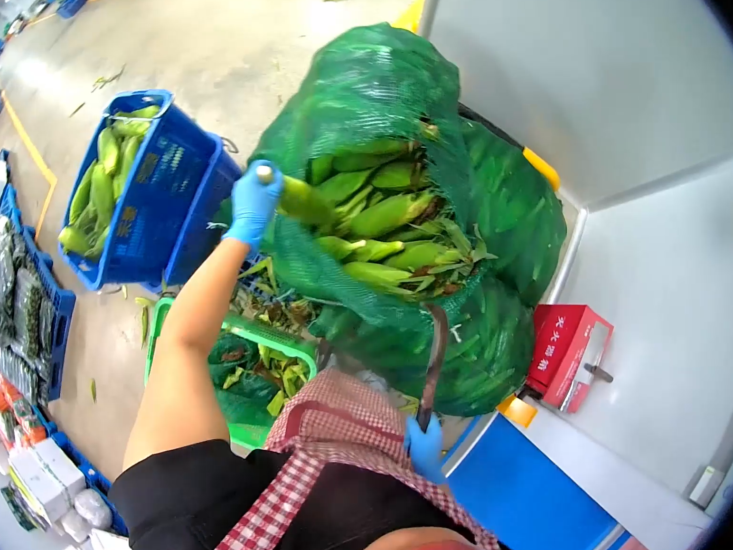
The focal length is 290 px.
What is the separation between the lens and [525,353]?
0.938 metres

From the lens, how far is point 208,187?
96.7 centimetres

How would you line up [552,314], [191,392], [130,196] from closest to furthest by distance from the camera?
1. [191,392]
2. [130,196]
3. [552,314]

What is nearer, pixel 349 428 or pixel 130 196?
pixel 349 428

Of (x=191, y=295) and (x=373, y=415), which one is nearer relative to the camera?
(x=191, y=295)

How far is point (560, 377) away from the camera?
2.589 ft

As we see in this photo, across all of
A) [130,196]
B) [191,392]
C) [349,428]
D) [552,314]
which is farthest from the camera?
[552,314]

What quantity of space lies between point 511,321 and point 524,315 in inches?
2.97

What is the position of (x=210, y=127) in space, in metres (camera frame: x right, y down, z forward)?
(-0.797, -0.767, 1.216)

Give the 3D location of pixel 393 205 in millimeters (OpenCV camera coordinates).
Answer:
(67, -169, 701)

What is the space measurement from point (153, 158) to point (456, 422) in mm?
1716

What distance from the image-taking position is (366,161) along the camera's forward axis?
70.7cm

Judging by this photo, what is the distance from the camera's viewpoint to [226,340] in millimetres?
1007

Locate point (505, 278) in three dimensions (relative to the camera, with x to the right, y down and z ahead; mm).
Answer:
(493, 14, 952)

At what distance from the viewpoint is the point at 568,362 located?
78.5cm

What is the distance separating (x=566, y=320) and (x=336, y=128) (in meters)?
1.010

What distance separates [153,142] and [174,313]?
2.236 ft

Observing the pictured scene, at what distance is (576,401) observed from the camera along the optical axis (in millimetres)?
781

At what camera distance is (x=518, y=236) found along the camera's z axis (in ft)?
3.065

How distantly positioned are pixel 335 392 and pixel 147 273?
79.1 cm

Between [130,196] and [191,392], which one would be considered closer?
[191,392]

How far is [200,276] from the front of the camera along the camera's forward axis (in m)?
0.341

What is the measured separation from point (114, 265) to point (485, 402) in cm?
132.1
